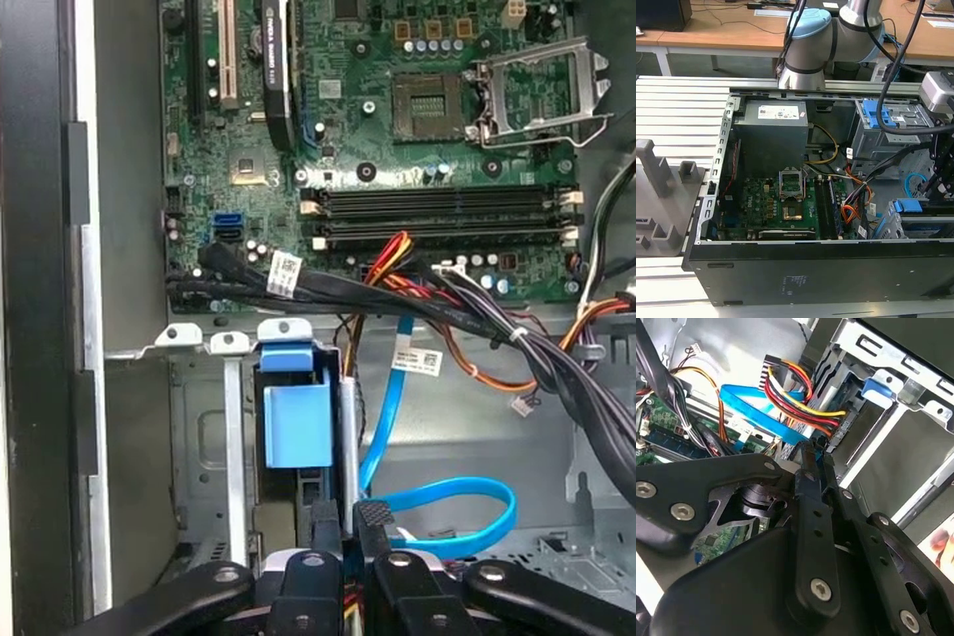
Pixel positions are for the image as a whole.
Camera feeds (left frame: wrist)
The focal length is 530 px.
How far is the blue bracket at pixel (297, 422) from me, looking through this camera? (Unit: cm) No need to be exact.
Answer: About 17 cm.
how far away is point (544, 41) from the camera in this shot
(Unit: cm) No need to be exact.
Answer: Roughly 31 cm from the viewpoint.
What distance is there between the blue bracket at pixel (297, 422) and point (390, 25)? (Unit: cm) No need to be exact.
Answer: 26 cm
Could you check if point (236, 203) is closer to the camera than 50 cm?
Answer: yes
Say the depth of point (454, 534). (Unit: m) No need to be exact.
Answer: 0.32 m or so.
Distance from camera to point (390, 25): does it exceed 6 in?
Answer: yes
